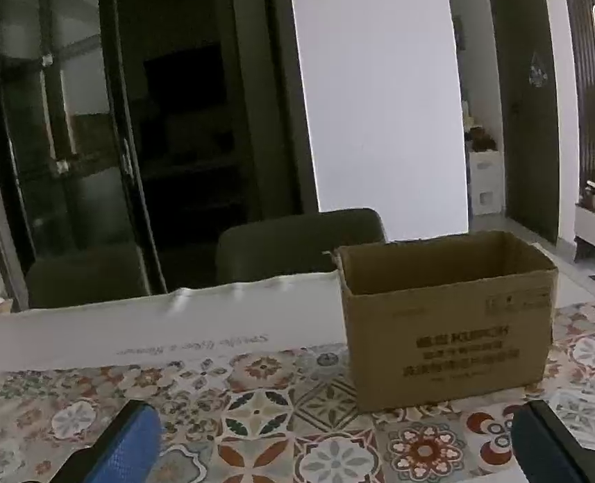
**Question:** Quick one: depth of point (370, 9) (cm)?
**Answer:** Roughly 140.7cm

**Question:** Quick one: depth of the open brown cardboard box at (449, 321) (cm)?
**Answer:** Roughly 40.5cm

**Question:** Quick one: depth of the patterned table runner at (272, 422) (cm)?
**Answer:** Roughly 46.1cm

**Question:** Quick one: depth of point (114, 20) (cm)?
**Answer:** Roughly 151.8cm

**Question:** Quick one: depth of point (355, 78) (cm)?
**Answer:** Roughly 148.7cm

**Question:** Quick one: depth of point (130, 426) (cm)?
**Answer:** Roughly 9.5cm

